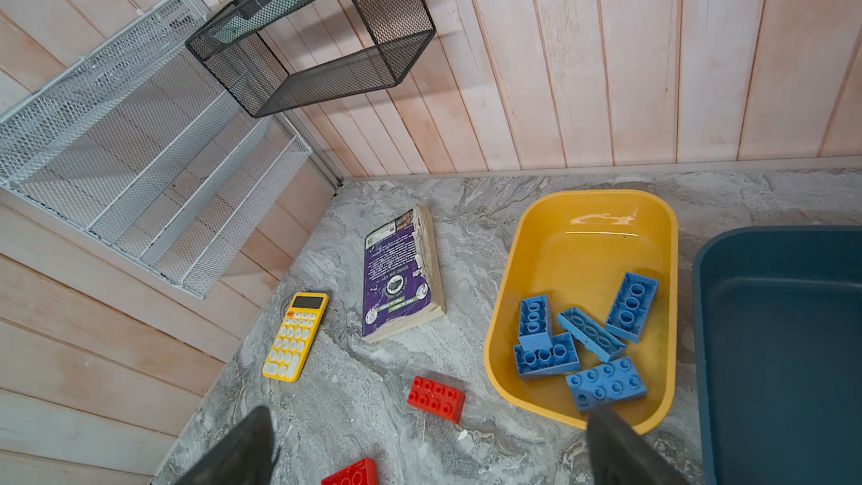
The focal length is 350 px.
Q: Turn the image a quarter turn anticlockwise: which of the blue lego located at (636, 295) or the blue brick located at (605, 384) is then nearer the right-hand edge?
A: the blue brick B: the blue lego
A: A
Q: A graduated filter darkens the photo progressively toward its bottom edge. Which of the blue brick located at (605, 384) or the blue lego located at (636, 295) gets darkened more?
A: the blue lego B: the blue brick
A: B
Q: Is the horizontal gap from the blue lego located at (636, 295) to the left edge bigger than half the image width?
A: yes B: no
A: A
